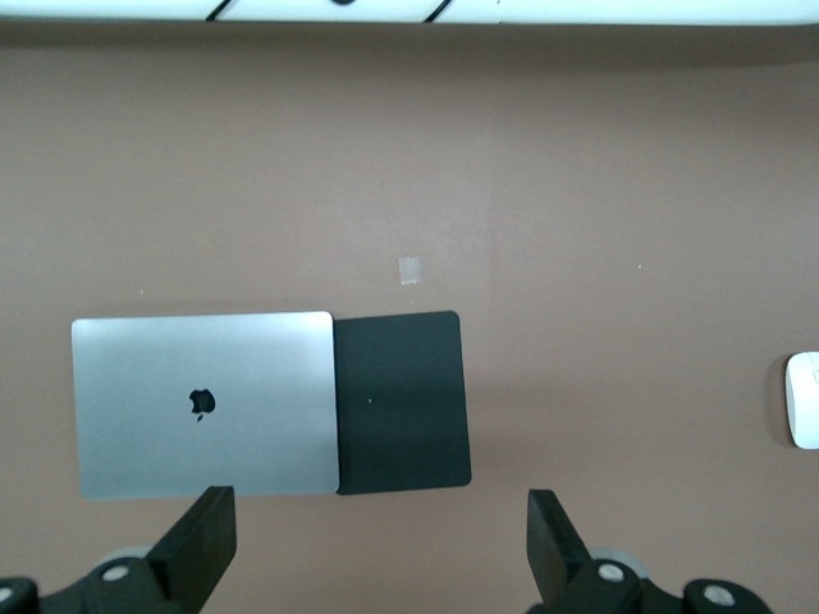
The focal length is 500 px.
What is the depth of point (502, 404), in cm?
57.8
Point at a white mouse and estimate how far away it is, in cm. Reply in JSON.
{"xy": [797, 380], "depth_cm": 55.7}
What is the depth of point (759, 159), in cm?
56.8
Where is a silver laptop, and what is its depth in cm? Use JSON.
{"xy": [195, 402], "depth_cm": 56.7}
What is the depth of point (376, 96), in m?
0.569
